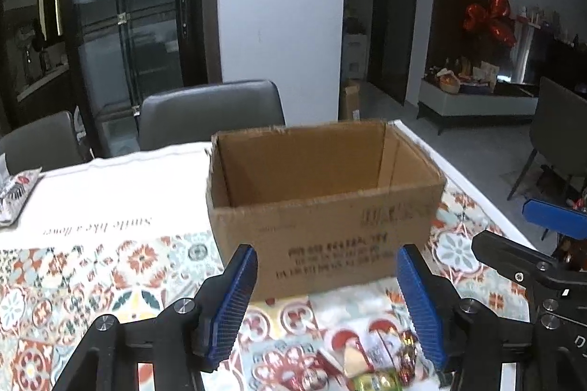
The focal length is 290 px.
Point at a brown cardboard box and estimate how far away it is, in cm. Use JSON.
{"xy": [326, 203], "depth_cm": 24.5}
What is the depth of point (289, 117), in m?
1.493
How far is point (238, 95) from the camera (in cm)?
67.4
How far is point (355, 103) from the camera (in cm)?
157.8
